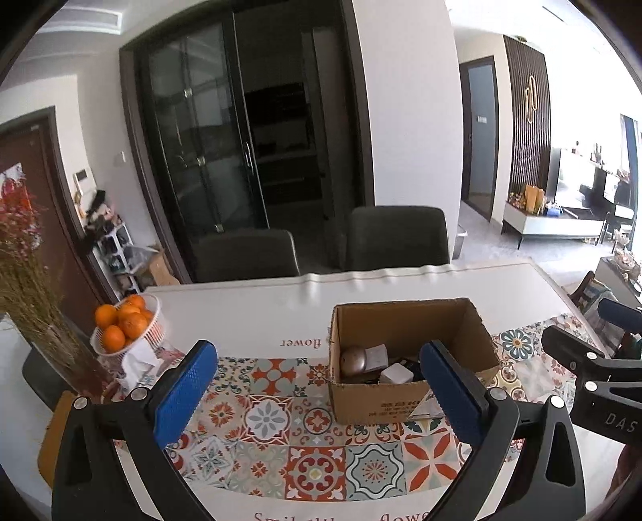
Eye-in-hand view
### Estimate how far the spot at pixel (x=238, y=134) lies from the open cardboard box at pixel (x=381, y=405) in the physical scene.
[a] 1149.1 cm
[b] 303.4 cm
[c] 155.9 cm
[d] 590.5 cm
c

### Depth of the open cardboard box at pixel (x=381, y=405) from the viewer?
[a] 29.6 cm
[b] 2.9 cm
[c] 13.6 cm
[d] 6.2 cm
a

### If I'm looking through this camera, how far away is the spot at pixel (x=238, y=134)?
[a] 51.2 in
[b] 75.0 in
a

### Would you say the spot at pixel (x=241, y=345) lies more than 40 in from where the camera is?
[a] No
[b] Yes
a

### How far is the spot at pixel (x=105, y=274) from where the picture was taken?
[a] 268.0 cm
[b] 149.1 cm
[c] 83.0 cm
b

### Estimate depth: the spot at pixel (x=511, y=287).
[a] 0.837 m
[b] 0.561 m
b

